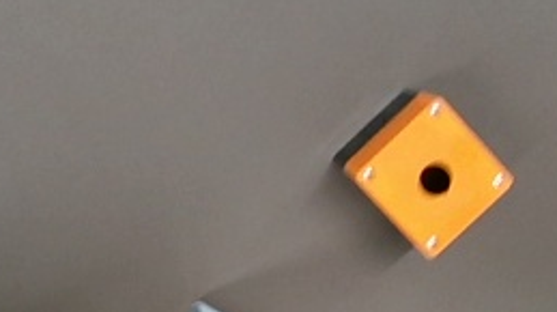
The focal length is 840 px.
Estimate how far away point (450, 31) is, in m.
0.569
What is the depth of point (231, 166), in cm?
57.2
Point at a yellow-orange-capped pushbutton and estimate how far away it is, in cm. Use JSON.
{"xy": [420, 164], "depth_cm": 52.1}
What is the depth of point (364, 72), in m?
0.569
